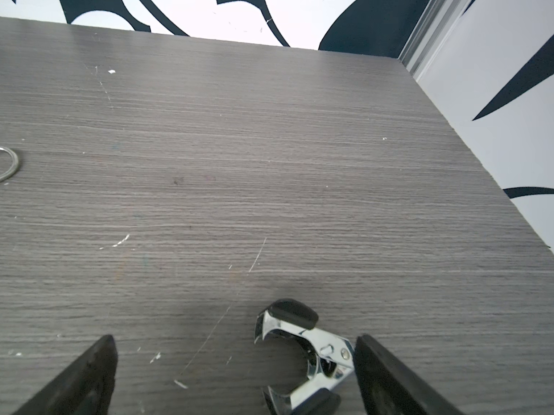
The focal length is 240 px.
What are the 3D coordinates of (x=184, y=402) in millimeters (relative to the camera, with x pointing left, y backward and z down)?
(46, -115, 91)

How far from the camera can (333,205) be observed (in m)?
0.215

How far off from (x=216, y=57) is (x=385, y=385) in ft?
1.183

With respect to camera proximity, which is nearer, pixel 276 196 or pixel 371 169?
pixel 276 196

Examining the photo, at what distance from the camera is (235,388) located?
124 mm

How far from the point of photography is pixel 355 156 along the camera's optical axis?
0.856ft

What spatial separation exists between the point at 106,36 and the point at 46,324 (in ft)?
1.150

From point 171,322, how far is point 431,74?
20.10 inches

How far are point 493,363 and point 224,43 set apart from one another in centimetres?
41.7

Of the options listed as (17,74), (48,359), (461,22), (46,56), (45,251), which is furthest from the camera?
(461,22)

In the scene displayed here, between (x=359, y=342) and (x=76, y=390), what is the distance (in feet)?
0.310

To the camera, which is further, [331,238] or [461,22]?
[461,22]

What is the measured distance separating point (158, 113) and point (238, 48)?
0.182 meters

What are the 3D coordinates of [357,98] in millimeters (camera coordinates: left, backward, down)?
(-99, -328, -130)

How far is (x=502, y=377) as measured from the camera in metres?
0.166

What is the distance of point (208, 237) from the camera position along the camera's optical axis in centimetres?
16.9

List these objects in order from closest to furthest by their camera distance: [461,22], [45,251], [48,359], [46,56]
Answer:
[48,359], [45,251], [46,56], [461,22]

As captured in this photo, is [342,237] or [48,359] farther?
[342,237]

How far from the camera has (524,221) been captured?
25.6 cm

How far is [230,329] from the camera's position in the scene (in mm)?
139

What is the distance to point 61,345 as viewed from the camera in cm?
11.3

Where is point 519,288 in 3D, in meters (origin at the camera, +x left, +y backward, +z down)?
(-0.175, -0.210, 0.056)

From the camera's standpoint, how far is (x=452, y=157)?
11.55 inches
